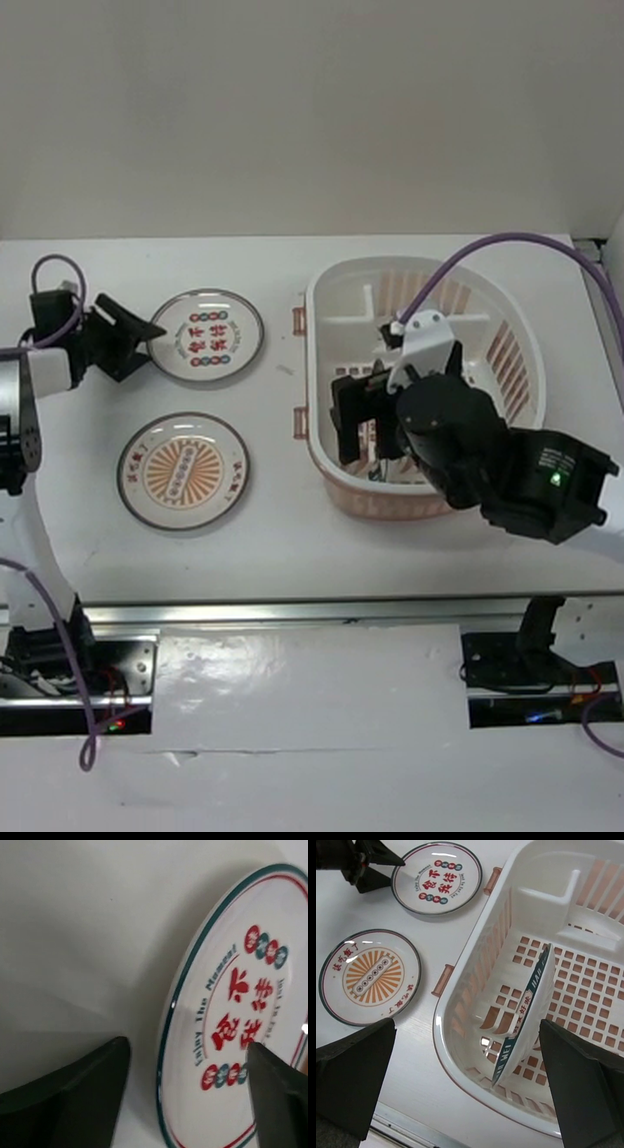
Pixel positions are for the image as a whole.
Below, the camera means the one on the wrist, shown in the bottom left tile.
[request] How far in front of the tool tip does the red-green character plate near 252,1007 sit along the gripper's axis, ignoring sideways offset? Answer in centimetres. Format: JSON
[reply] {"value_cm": 6.9}
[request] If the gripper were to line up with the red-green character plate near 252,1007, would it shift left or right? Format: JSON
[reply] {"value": "right"}
